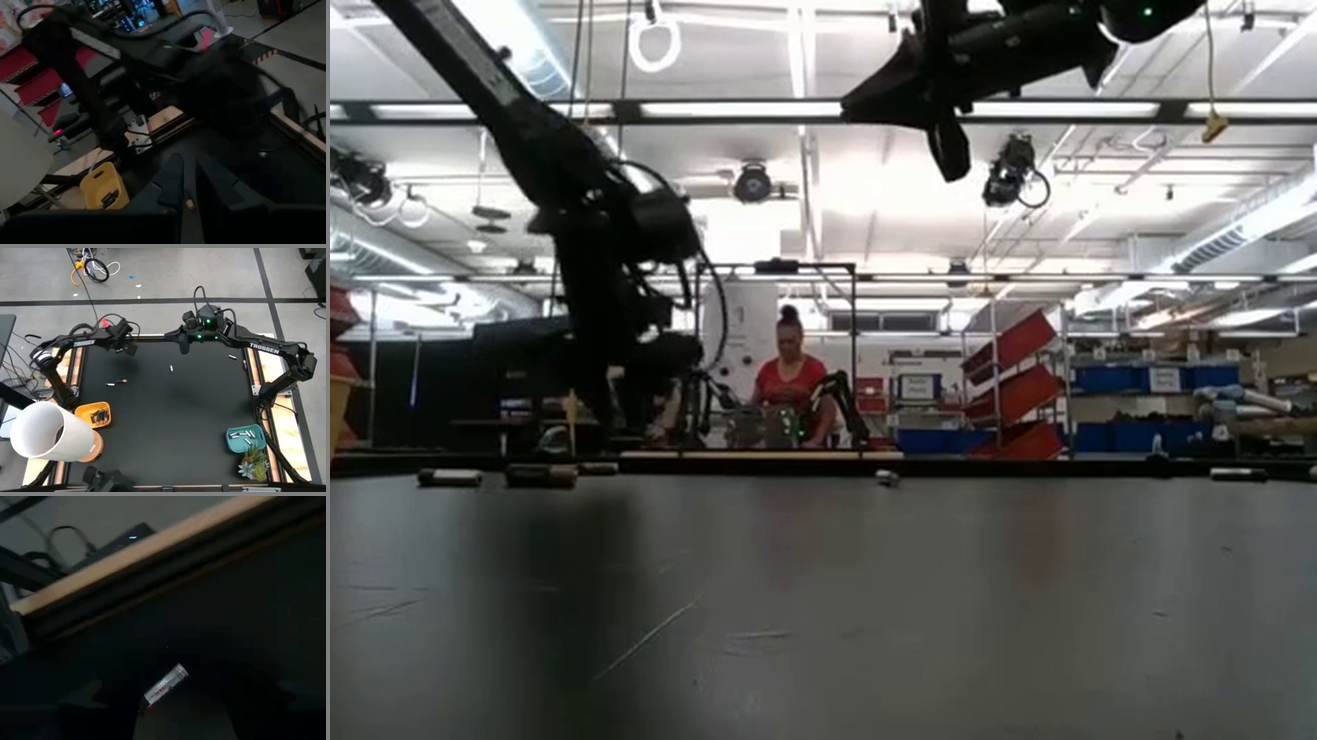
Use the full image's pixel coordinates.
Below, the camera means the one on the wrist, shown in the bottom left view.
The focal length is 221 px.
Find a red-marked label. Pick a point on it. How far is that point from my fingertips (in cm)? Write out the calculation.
Where the fingertips would meet: pixel (177, 658), depth ≈ 11.0 cm
Red-marked label: pixel (166, 683), depth ≈ 15.7 cm
Ahead = object depth − fingertip depth = 15.7 − 11.0 = 4.7 cm
Right of the fingertips ≈ -0.4 cm
Down from the fingertips ≈ 2.7 cm
Distance = √(ahead² + right² + down²) = √(4.7² + (-0.4)² + 2.7²) = 5.4 cm
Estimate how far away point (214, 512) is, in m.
0.156
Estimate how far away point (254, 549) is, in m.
0.159
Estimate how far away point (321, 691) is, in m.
0.140
